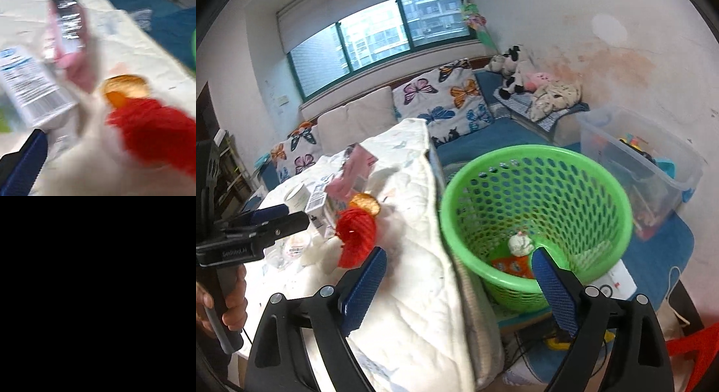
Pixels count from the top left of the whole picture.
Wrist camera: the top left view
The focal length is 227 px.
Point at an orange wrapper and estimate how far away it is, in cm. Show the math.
Location: (129, 87)
Edges: (103, 96), (147, 81)
Apparent size = sqrt((147 - 103)^2 + (96 - 81)^2) = 46 px
Actual size ≈ 4.5 cm
Distance = focal length * actual size / apparent size = 227 * 4.5 / 46 = 22.2 cm
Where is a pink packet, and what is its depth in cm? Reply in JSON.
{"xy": [68, 38], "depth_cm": 20.8}
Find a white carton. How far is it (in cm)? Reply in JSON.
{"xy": [31, 85], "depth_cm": 18.3}
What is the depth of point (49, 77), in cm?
19.3
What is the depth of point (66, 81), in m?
0.194
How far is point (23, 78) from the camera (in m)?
0.188
